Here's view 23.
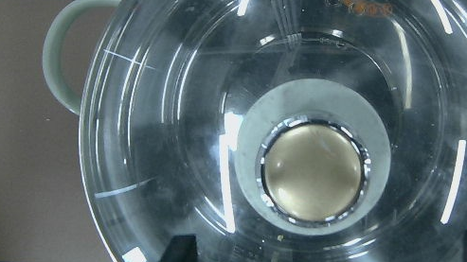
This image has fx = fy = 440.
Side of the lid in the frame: right.
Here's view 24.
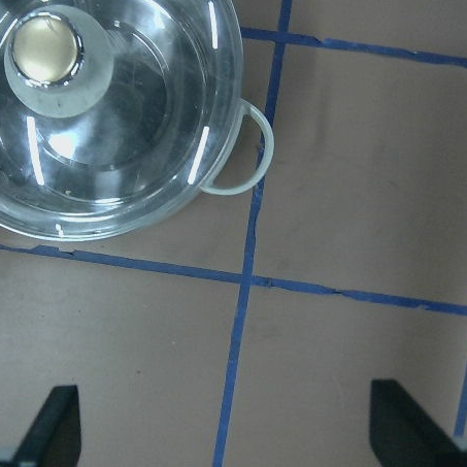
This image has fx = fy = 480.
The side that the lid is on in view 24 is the left.
